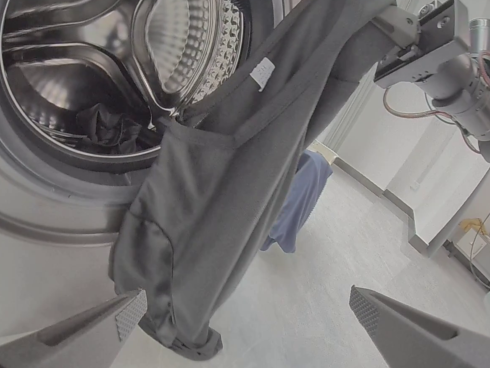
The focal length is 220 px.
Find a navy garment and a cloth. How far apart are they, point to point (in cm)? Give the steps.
Navy garment: pixel (312, 174), depth ≈ 60.4 cm
Cloth: pixel (231, 188), depth ≈ 18.0 cm
Offset across the image ≈ 20.7 cm
Depth offset = 60.4 − 18.0 = 42.4 cm
Straight-line distance = √(offset across the image² + depth offset²) = √(20.7² + 42.4²) = 47.2 cm
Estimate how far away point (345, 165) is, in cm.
234.1
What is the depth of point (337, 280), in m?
0.75
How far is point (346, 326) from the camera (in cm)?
57.7
